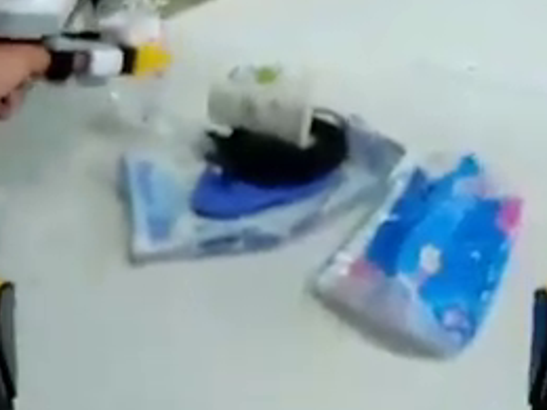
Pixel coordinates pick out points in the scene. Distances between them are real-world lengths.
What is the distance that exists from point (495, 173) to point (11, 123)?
52.8 centimetres

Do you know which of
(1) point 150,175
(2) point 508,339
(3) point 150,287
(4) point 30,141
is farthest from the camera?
(4) point 30,141

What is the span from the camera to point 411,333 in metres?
0.245

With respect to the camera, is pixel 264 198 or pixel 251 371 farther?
pixel 264 198

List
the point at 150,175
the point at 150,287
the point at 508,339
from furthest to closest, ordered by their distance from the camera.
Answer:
the point at 150,175 > the point at 150,287 > the point at 508,339

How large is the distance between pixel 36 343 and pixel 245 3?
674 millimetres

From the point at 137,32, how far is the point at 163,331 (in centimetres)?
26.8

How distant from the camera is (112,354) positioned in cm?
25.4

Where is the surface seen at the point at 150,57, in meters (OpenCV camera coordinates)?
(-0.113, -0.131, 0.379)

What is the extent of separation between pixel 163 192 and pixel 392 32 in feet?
1.381

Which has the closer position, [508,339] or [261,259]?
[508,339]

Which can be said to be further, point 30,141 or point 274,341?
point 30,141

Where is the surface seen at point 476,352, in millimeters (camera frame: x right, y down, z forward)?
(116, 93, 235)

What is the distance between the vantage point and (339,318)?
26.7cm

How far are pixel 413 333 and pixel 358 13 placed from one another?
561 mm

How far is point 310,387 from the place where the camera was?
9.23 inches

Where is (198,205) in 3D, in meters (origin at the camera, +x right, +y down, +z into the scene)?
(-0.057, 0.001, 0.340)

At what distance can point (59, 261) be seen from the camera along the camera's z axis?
31.2cm

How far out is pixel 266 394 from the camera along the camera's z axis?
0.233 metres

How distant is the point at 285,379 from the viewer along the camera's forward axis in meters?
0.240

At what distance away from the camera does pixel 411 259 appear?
0.812ft

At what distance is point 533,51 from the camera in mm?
513

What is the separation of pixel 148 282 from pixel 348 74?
0.336m
